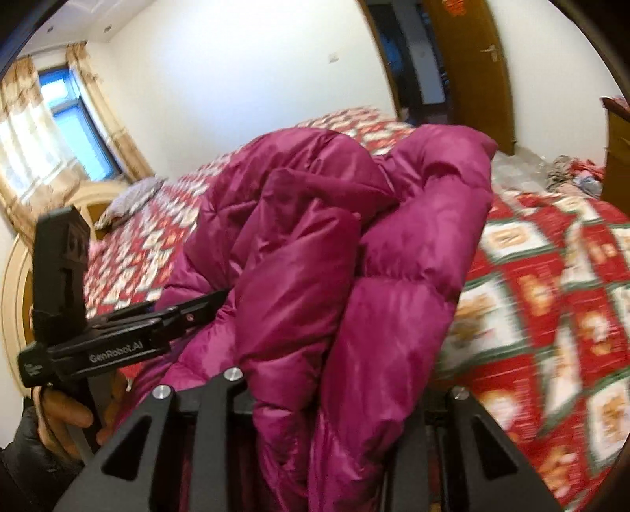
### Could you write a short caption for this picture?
A handheld gripper holds up a shiny magenta puffer garment in a bedroom.

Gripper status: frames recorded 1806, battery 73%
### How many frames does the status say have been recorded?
The status says 1806 frames have been recorded.

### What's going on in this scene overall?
A gripper device is holding a puffy, shiny garment in front of a bed covered with red patterned bedding. A hand is on the device at the left, and the room has white walls, a curtained window and an open wooden door.

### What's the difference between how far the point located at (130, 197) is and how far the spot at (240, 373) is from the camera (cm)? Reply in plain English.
About 123.1 cm further away.

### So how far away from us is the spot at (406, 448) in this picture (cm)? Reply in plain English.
Its depth is about 4.6 cm.

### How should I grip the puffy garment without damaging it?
Gently pinch a thick fold, without snagging the fabric.

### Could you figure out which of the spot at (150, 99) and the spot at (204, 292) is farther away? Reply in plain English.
I think the spot at (150, 99).

